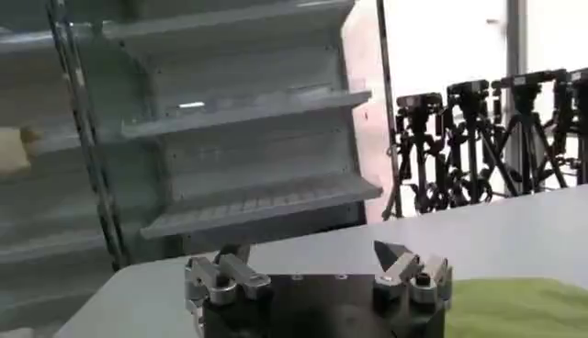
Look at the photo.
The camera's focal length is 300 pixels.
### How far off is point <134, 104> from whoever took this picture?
124 cm

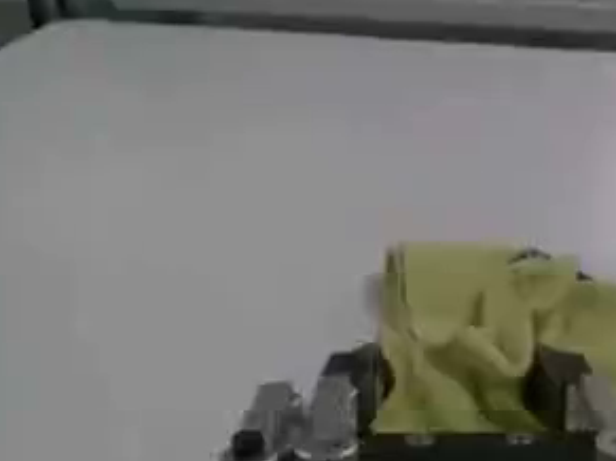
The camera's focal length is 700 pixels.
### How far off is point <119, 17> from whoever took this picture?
113 cm

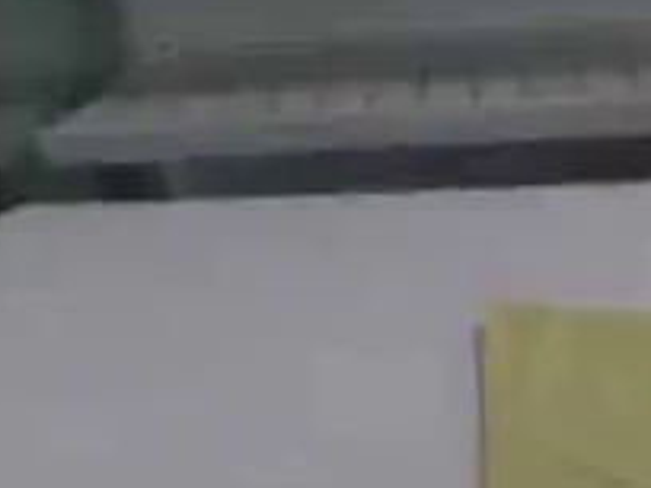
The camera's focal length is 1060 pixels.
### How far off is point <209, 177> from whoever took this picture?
151 cm

